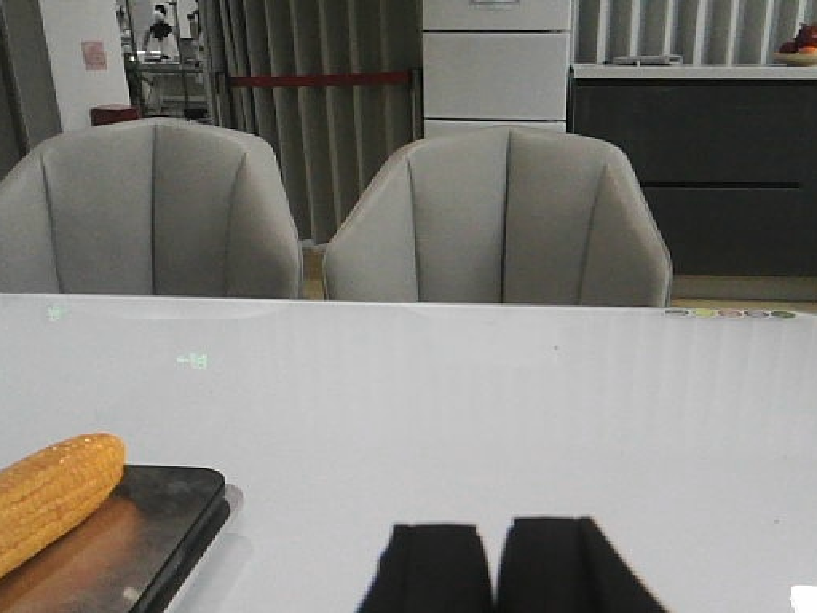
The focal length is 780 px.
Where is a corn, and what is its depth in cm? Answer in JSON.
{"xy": [24, 506], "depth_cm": 37.0}
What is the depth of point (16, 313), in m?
0.855
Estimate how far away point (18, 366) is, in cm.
71.6
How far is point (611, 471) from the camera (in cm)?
54.7
